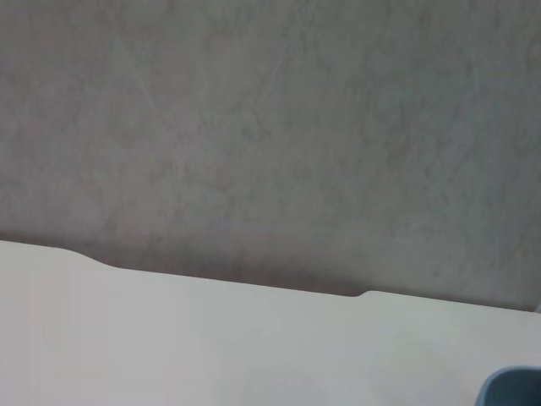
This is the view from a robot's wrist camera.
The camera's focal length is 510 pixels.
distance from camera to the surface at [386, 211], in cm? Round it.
65 cm
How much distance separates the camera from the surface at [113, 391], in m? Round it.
0.38 m
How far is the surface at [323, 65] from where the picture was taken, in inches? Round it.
21 in
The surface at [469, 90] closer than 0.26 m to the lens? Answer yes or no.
No
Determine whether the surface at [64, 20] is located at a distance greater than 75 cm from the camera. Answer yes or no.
No
